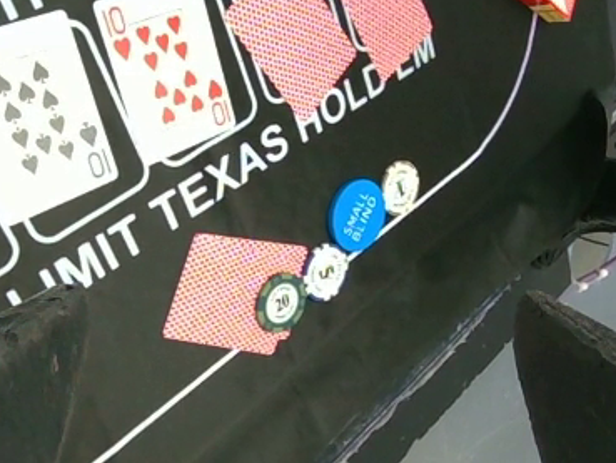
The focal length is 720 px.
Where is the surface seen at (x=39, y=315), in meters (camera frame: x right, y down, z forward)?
(-0.046, 0.014, 0.125)

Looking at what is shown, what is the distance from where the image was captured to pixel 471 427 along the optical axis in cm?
65.2

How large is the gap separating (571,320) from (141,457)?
0.350m

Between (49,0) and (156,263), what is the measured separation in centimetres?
14.7

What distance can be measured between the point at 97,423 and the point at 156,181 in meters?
0.137

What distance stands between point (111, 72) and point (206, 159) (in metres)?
0.074

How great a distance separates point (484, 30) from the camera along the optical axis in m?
0.553

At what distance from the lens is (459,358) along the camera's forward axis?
61.3 centimetres

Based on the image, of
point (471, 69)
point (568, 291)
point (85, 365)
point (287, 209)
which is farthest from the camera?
point (568, 291)

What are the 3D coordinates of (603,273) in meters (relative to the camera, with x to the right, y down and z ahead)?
(0.311, 0.044, 0.759)

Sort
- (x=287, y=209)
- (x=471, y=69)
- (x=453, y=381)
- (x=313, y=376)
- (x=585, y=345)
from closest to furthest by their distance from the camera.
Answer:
(x=585, y=345) < (x=287, y=209) < (x=313, y=376) < (x=471, y=69) < (x=453, y=381)

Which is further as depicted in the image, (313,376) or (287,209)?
(313,376)

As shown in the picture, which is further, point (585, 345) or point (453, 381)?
point (453, 381)

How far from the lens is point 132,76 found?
14.58 inches

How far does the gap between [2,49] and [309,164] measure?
0.656ft

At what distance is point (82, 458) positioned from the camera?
1.297 feet

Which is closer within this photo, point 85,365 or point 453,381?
point 85,365

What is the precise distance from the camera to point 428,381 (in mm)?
590

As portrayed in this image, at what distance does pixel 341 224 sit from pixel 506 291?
228mm

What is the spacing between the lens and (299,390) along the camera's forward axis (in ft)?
1.632

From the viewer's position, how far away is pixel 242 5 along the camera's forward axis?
405 millimetres

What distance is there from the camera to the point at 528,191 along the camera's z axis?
2.085ft

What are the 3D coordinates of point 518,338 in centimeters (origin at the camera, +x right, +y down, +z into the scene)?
(4.3, 2.2, 14.8)
